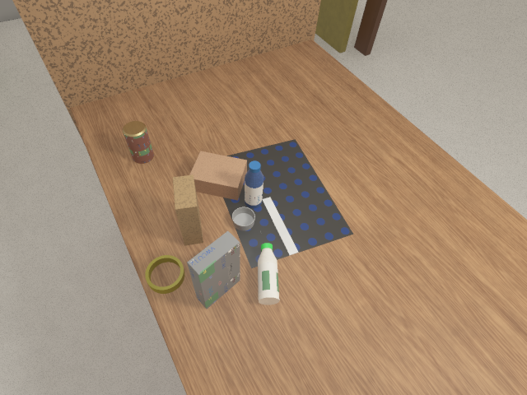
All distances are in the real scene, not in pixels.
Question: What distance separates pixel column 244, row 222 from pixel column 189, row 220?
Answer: 18.8 centimetres.

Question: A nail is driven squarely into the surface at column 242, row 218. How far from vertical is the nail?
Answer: 1°.

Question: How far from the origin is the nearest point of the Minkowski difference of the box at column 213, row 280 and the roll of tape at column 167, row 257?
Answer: 5.3 centimetres.

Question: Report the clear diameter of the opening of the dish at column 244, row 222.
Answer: 6.0 centimetres.

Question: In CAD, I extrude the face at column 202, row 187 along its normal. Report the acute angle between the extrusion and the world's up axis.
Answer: 90°.

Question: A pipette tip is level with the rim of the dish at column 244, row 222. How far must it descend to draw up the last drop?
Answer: 2.6 centimetres.

